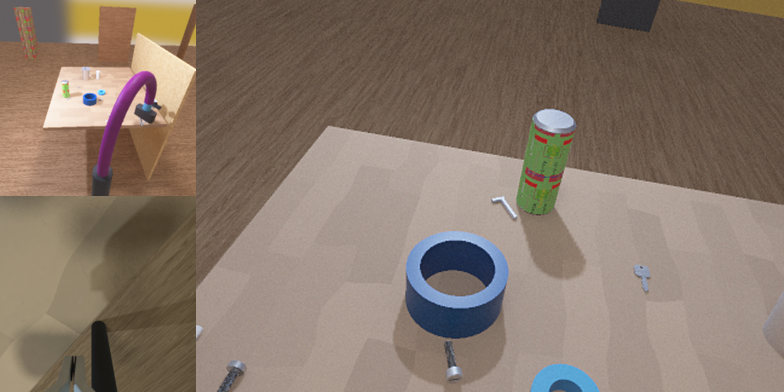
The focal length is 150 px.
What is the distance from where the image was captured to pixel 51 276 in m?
0.10

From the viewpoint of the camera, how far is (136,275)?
807 mm

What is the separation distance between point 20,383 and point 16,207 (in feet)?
0.48

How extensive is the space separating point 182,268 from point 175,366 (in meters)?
0.66

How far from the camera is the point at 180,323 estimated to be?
91.6 centimetres

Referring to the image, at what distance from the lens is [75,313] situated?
0.11 metres

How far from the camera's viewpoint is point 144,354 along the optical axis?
3.227ft

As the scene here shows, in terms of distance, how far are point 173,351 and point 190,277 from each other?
1.580 feet

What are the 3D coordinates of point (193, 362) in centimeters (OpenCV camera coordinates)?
(62.2, 44.8, 102.0)

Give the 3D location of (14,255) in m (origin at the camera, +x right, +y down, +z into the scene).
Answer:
(-0.056, -0.026, 0.097)

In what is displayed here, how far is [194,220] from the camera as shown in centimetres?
73.0

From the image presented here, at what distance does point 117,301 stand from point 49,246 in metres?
0.77

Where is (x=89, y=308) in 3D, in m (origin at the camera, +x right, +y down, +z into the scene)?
(-0.007, 0.011, 0.113)

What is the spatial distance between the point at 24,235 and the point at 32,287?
3.5cm

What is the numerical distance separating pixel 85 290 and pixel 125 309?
30.96 inches

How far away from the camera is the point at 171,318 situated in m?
0.90

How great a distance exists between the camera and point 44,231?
93mm

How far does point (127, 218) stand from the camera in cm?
9.3
